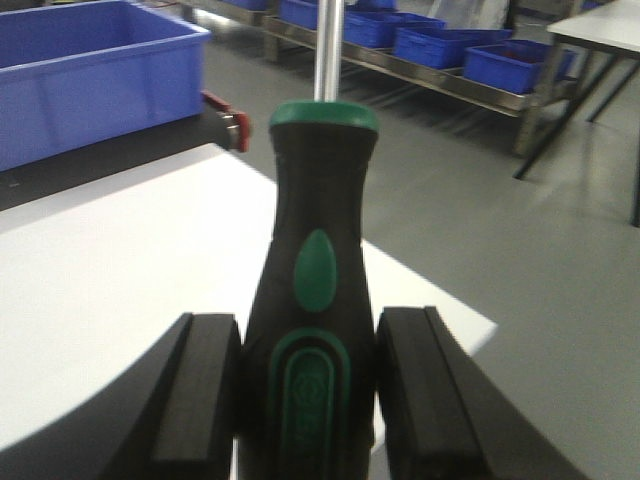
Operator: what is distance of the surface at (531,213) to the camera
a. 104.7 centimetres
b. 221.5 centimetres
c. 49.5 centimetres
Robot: b
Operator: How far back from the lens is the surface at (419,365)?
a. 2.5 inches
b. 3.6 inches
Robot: b
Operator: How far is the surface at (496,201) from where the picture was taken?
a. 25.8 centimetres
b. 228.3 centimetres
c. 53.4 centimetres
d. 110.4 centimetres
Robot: b
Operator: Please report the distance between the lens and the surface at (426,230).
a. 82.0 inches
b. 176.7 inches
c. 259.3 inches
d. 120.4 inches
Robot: a
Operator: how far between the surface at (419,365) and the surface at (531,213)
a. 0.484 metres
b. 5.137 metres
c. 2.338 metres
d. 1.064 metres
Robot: c
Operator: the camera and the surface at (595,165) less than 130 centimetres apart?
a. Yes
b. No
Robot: b
